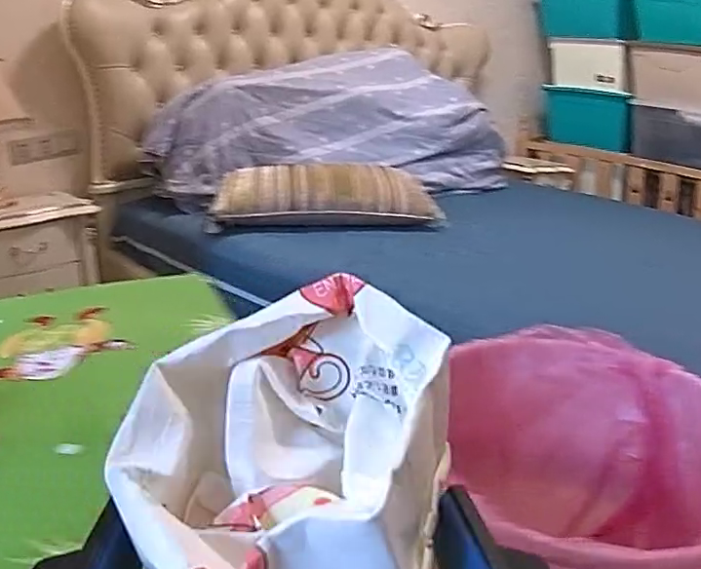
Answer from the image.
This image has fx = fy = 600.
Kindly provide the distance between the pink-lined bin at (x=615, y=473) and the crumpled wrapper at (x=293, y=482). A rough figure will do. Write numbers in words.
Thirty-eight centimetres.
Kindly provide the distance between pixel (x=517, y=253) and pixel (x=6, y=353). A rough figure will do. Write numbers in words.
One hundred six centimetres.
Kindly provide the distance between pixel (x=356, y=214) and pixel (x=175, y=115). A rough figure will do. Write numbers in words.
Seventy-two centimetres.
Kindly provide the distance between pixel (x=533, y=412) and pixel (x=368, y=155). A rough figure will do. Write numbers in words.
One hundred fifty-nine centimetres.
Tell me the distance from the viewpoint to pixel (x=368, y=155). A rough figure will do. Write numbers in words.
One hundred ninety-two centimetres.
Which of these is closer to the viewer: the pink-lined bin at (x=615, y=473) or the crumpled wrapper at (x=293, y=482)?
The crumpled wrapper.
